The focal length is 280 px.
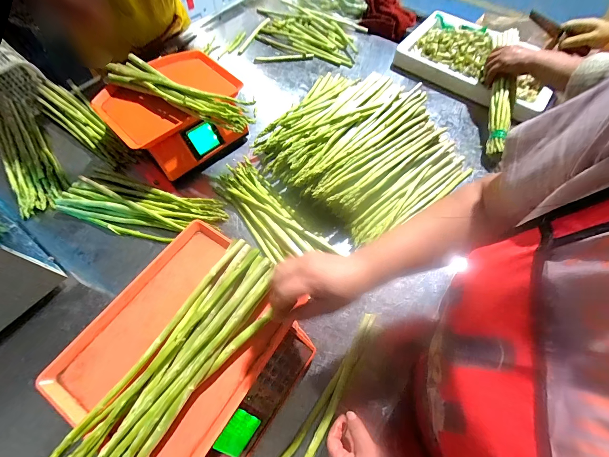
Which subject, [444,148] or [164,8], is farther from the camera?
[164,8]

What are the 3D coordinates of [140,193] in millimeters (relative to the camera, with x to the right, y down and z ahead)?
(-368, -80, 628)

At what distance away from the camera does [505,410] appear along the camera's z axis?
19.4 cm

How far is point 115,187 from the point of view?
63.5 cm

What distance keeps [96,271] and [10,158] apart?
374 millimetres

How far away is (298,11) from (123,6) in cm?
58.8

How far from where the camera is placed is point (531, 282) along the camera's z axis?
8.32 inches

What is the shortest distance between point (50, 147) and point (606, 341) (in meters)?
1.04

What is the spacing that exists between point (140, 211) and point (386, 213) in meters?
0.53

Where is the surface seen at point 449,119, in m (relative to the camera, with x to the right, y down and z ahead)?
(0.408, -0.307, 0.784)

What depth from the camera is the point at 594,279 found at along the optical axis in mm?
179

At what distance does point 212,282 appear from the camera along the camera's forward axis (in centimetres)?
42.1

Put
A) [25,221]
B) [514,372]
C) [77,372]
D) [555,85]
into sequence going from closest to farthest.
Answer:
[514,372] < [77,372] < [25,221] < [555,85]

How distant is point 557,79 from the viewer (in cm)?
79.9

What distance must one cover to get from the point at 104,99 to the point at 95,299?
0.43m

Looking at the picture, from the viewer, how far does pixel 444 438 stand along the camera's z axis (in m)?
0.24

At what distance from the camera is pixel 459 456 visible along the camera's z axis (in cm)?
21.3

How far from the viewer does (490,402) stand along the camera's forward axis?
0.671ft

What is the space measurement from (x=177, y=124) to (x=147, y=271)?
1.063 feet

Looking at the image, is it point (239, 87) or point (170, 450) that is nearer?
point (170, 450)

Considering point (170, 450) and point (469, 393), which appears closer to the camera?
point (469, 393)

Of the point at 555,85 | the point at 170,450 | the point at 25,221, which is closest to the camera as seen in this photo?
the point at 170,450

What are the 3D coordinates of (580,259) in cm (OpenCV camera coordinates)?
(19.0, 2.2, 19.2)
